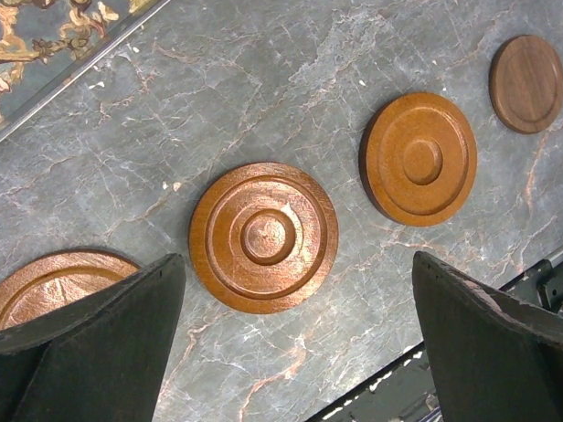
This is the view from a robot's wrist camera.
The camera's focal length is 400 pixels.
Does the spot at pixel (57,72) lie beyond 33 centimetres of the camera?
No.
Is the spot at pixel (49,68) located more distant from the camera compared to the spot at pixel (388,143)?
No.
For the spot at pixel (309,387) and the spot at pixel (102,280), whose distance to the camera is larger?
The spot at pixel (309,387).
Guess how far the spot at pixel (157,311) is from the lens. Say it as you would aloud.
Twelve centimetres.
